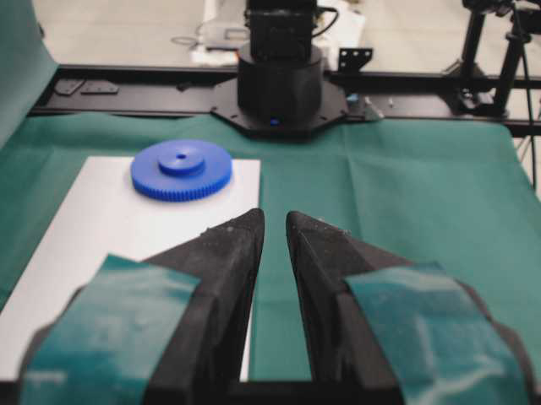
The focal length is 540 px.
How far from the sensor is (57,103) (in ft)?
2.912

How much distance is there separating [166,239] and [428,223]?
298 millimetres

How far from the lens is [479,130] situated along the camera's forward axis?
790 millimetres

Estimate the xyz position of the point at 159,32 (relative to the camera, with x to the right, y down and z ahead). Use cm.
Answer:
(-57.5, -93.8, 302.1)

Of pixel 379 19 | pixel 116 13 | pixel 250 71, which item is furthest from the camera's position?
pixel 379 19

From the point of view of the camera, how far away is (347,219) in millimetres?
620

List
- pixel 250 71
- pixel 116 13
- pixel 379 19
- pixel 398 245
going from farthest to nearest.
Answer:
pixel 379 19, pixel 116 13, pixel 250 71, pixel 398 245

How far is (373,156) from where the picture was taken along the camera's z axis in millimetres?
744

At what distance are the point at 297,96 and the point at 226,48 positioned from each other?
2.359 m

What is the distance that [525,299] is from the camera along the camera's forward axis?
0.519 m

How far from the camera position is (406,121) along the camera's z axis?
0.810m

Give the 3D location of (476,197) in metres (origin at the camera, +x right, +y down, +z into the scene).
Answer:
(0.266, -0.001, 0.666)

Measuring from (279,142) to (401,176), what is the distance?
0.180m

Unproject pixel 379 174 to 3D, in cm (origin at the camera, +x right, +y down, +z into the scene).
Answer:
(15.5, -3.2, 70.5)

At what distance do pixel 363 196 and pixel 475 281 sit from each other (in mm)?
174

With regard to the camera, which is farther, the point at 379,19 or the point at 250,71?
the point at 379,19

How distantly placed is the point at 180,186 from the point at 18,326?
235mm

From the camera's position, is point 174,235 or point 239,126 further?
point 239,126

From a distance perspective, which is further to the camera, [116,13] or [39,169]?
[116,13]

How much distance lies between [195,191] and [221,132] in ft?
0.592

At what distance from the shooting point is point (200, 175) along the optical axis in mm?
647

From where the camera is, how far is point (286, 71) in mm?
762

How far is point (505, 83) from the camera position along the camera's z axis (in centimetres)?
87.6
